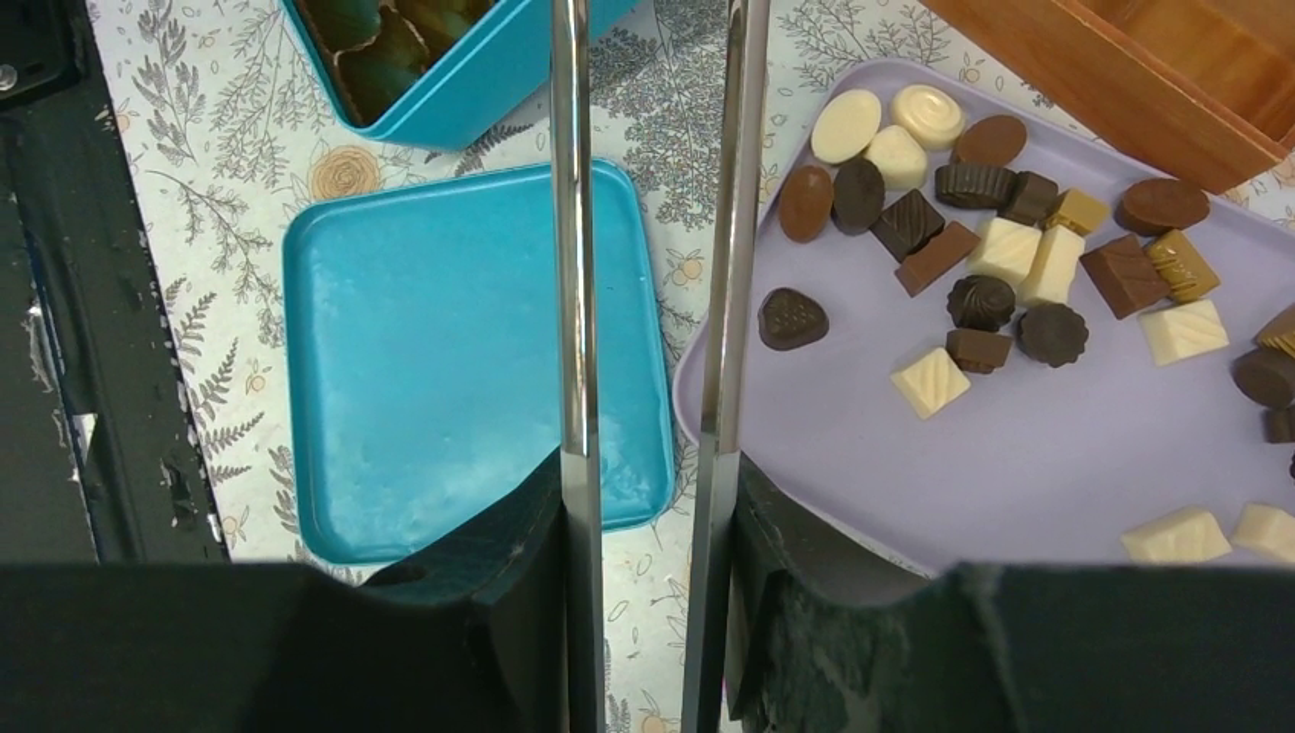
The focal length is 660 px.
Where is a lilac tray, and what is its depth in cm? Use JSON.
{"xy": [1094, 443], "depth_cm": 30.6}
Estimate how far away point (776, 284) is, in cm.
32.6
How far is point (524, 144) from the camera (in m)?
0.35
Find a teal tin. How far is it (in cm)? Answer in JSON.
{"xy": [492, 69], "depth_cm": 29.3}
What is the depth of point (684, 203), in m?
0.34
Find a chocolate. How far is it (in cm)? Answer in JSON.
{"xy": [1162, 202], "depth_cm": 30.2}
